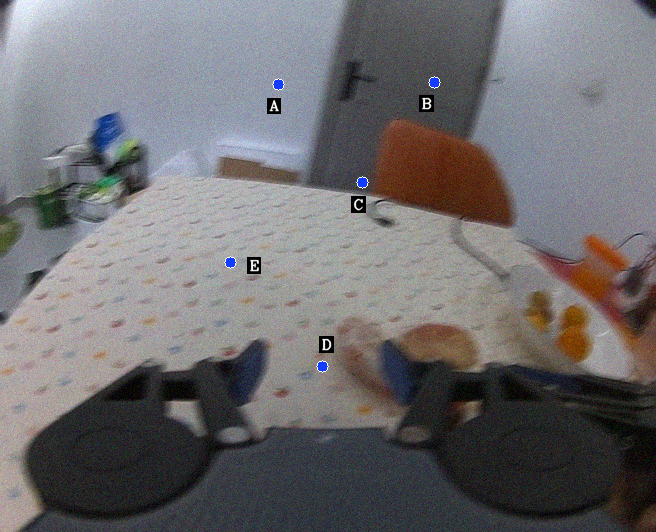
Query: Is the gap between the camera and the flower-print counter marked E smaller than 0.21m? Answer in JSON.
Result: {"value": false}
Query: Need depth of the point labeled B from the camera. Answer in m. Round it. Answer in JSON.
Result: {"value_m": 1.4}
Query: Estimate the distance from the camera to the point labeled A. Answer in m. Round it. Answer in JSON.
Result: {"value_m": 1.4}
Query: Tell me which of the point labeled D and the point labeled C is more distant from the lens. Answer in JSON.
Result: {"value": "point labeled C"}
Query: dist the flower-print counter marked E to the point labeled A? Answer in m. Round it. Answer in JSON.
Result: {"value_m": 1.5}
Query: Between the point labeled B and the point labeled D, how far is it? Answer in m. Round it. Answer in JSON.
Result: {"value_m": 1.8}
